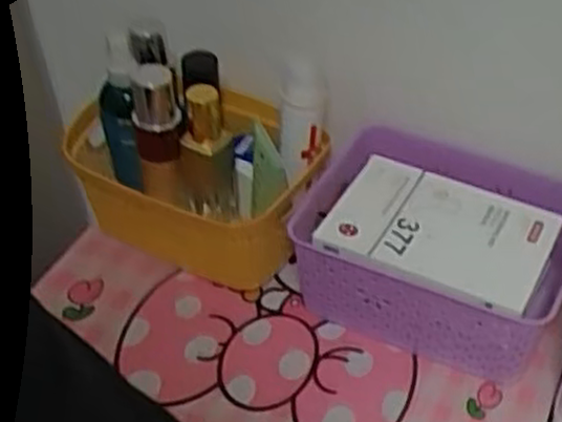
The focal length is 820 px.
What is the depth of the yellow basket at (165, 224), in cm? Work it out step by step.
Edge pixels: (62, 147), (291, 243)
Physical span ≈ 24.1 cm
Span in pixels = √((291 - 62)² + (243 - 147)²) = 248 px
Depth = focal length × physical span / span in pixels = 820 × 24.1 / 248 = 79.7 cm
